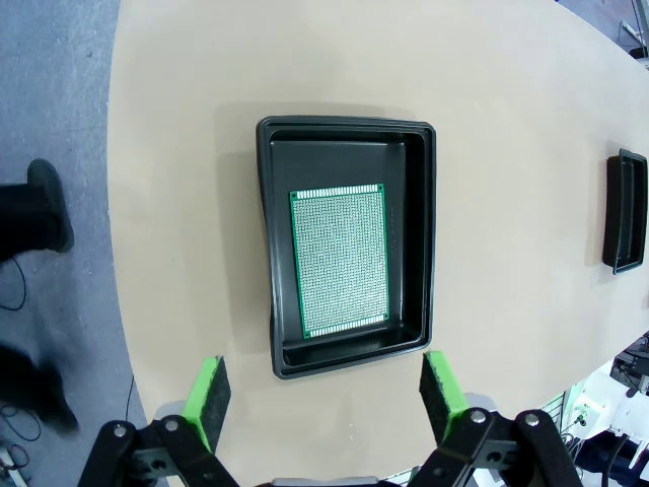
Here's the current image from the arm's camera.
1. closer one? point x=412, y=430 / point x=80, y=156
That's point x=412, y=430.
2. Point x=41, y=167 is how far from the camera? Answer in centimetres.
Point x=41, y=167 sits about 84.6 cm away.
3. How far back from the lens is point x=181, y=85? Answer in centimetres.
Depth: 23.1 cm.
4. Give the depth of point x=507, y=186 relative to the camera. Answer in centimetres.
Somewhere near 35.2 cm.
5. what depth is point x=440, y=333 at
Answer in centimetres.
I'd say 34.9 cm.
